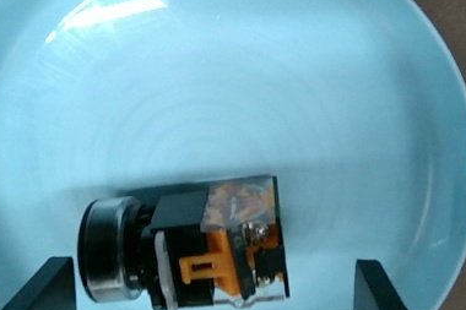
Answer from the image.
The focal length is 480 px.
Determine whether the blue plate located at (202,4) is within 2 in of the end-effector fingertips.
no
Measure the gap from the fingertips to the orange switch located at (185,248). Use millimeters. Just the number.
31
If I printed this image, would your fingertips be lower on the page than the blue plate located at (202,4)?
yes
